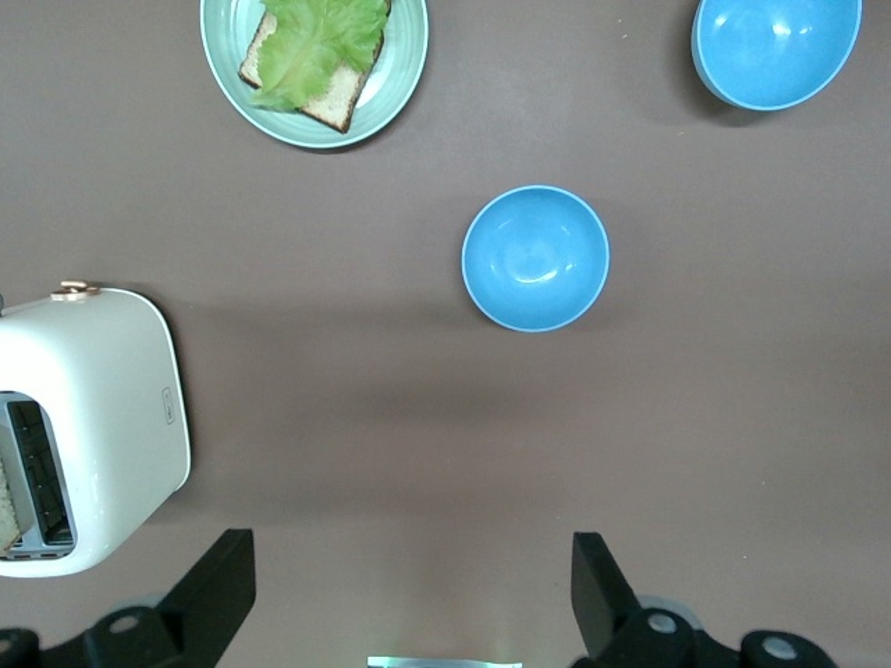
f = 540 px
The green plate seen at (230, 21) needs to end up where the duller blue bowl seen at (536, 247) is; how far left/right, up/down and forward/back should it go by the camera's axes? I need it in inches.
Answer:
11 to the right / 8 down / 2 forward
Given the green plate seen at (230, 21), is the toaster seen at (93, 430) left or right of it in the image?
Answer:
left
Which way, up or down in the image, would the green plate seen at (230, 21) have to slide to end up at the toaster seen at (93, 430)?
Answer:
down
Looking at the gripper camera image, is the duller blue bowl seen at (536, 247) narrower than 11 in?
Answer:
yes
